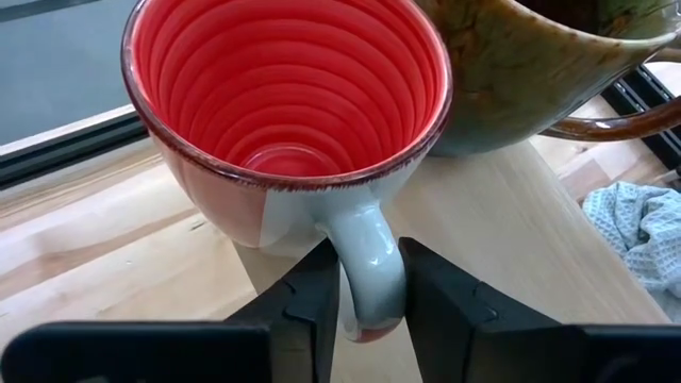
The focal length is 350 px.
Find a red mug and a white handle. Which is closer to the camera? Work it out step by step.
Red mug: pixel (289, 90), depth ~ 13.9 cm
White handle: pixel (355, 228), depth ~ 8.7 cm
Compare the depths: 8.7 < 13.9
Closer to the camera: white handle
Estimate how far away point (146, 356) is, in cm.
3.5
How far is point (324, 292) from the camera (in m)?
0.070
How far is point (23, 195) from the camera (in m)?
0.300
